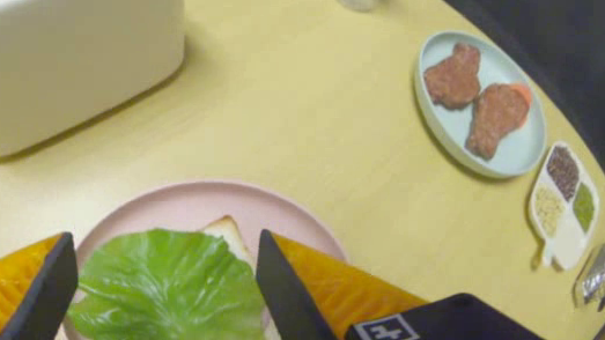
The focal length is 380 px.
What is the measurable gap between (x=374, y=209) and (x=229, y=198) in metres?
0.136

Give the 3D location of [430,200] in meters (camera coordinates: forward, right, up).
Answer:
(0.362, 0.129, -0.039)

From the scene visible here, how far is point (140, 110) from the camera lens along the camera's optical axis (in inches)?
11.94

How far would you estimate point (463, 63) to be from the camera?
1.395 feet

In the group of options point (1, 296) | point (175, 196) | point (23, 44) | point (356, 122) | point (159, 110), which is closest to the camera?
point (1, 296)

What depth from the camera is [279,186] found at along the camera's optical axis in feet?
1.047

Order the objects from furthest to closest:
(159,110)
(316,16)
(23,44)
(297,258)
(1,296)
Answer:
(316,16) → (159,110) → (23,44) → (297,258) → (1,296)

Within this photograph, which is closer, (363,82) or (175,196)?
(175,196)

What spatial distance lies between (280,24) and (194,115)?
0.171 m

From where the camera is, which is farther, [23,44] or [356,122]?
[356,122]

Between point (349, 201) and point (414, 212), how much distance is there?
0.070m

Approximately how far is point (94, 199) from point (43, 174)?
5.0cm

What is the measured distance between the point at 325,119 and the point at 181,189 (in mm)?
167

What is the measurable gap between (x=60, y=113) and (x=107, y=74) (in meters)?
0.052

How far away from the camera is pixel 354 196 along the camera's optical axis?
339 millimetres

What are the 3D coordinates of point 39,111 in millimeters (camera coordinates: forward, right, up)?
(219, -184, 42)

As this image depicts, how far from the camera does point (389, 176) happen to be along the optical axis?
0.359 m

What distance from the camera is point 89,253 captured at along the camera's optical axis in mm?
224

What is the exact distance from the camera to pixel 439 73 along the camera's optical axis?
404 mm

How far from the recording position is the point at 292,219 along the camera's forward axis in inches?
11.06

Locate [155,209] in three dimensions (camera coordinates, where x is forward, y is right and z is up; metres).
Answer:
(0.254, -0.101, -0.035)

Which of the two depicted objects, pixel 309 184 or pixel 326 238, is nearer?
pixel 326 238

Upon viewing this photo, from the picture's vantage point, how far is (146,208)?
0.249 meters
